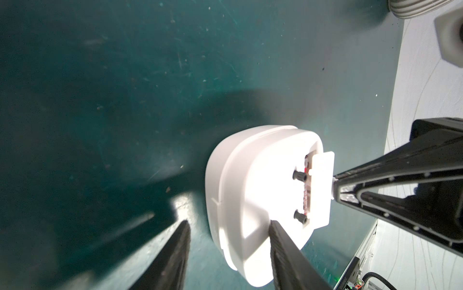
Tell me the along-axis distance from the gripper's tips to the white cover near x=322, y=190. Answer in a sentence.
To be level with the white cover near x=322, y=190, the gripper must still advance 2.7 centimeters.
How far do I shift left or right to line up with the white cover near x=322, y=190? Answer in a sentence.
In the left-right direction, the white cover near x=322, y=190 is displaced from the claw by 6.7 centimeters to the right.
